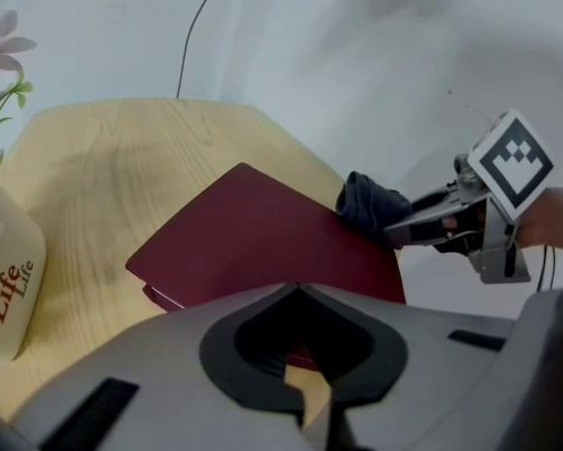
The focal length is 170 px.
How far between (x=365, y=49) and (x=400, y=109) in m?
0.158

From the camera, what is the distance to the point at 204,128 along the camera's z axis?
0.963ft

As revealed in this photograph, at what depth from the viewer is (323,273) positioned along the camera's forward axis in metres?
0.143

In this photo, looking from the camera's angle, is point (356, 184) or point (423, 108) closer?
point (356, 184)

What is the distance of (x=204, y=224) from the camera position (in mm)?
131

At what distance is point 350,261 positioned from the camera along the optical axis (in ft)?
0.514

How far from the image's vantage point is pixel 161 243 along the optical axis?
0.380ft

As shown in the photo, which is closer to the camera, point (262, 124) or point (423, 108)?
point (423, 108)

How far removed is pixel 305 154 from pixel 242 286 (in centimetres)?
35.7

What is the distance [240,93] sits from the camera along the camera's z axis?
52.0 centimetres

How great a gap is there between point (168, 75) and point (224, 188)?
564 mm

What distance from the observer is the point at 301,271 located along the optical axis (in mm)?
138

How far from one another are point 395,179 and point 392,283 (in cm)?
24.4

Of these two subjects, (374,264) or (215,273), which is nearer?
(215,273)

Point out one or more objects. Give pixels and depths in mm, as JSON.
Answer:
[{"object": "book", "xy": [262, 237], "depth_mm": 141}]

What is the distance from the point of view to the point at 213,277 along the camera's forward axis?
0.385 feet

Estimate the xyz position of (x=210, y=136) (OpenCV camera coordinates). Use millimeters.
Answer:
(-137, -163, 283)

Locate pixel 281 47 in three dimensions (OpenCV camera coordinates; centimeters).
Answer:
(-1.2, -52.2, 34.3)
